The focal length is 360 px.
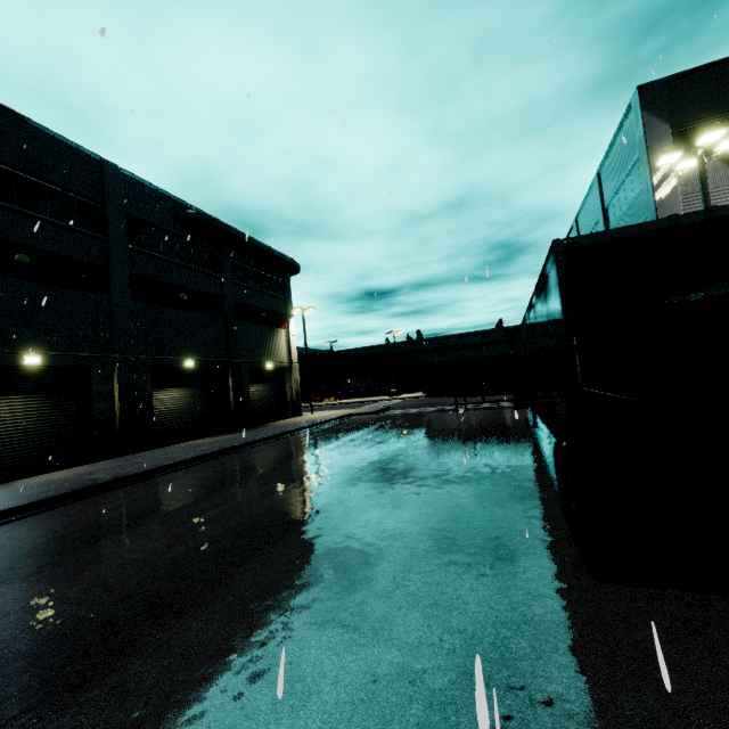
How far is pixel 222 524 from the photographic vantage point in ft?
24.3

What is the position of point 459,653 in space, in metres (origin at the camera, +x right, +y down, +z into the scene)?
(0.87, 2.65, 3.34)

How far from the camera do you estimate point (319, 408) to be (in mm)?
48781

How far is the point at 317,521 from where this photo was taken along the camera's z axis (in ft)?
23.2

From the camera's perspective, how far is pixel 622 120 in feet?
63.8

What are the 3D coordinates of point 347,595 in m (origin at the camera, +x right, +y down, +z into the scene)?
(-0.20, 2.82, 4.45)

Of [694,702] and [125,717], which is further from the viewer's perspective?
[125,717]

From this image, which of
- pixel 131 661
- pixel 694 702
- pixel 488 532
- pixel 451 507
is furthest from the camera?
pixel 451 507

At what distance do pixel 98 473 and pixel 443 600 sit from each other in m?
14.3

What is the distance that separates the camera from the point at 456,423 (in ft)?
63.9

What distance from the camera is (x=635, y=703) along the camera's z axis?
269 cm

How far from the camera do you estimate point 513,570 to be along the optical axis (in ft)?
15.2

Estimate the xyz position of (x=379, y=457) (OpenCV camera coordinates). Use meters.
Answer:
(0.53, 3.19, 12.53)

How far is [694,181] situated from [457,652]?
22.2m

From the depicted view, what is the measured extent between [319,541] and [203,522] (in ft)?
10.1

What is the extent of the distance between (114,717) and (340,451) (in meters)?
11.5

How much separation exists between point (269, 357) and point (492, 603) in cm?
2775

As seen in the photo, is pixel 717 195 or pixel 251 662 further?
pixel 717 195

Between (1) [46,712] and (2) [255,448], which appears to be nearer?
(1) [46,712]

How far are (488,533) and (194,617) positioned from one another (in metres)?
4.23

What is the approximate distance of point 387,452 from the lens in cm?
1320

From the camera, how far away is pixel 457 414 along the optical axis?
2402 centimetres

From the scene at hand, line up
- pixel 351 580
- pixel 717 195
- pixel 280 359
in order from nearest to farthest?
pixel 351 580, pixel 717 195, pixel 280 359
